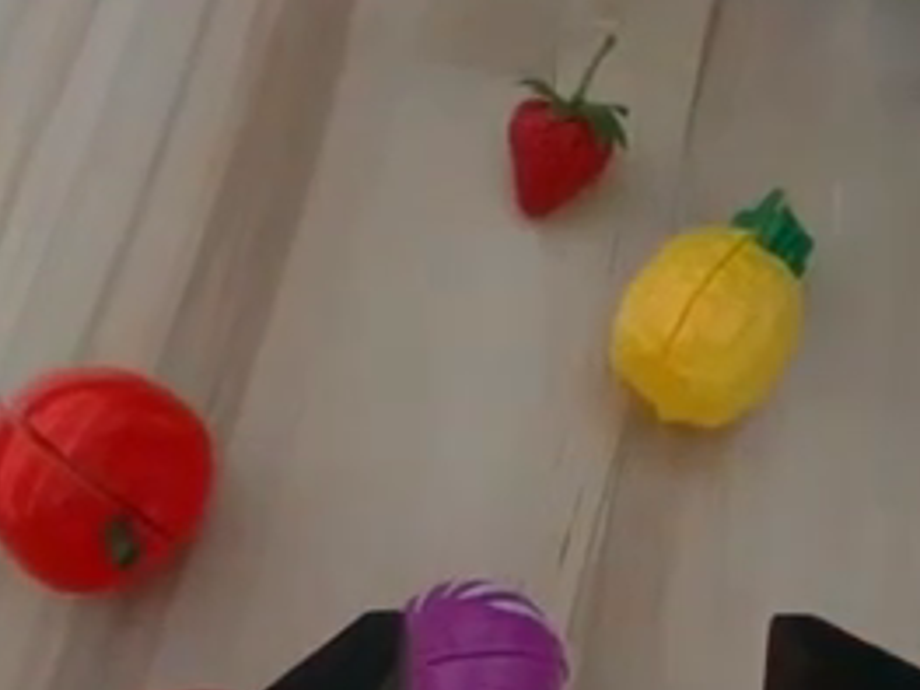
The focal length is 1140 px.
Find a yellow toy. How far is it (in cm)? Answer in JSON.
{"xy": [711, 299], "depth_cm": 29.7}
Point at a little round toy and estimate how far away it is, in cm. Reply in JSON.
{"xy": [487, 660], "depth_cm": 26.7}
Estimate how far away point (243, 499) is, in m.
0.324
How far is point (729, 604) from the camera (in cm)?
31.8
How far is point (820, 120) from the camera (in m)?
0.368
